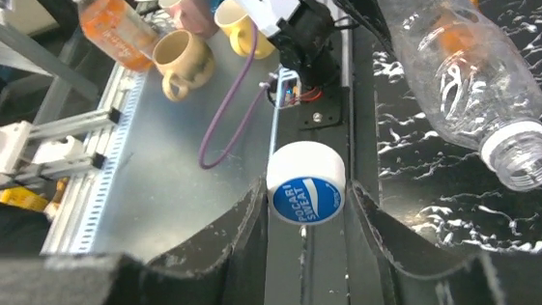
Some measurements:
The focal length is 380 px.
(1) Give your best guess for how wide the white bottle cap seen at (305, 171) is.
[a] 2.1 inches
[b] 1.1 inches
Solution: b
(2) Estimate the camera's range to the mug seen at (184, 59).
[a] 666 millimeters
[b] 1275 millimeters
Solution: a
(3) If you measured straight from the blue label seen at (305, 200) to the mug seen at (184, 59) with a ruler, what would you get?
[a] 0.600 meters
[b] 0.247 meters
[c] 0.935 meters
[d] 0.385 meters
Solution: a
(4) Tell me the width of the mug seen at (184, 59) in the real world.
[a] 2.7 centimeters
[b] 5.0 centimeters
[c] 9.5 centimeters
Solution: c
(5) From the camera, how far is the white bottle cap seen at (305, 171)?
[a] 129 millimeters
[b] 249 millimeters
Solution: a
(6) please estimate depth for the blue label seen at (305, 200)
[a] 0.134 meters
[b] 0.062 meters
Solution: a
